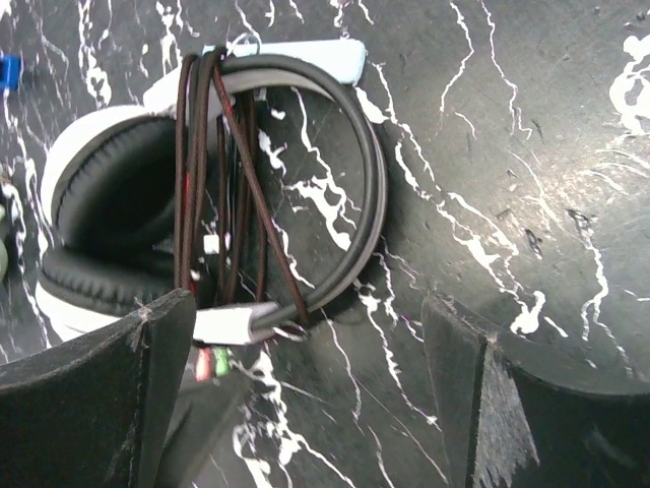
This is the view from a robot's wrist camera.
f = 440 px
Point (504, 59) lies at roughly 21.4 cm from the camera.
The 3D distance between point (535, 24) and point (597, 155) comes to 6.9 cm.
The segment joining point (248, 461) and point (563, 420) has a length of 26.9 cm.
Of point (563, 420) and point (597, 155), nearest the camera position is point (563, 420).
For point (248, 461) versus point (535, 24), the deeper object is point (248, 461).
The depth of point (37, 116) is 43.2 cm.
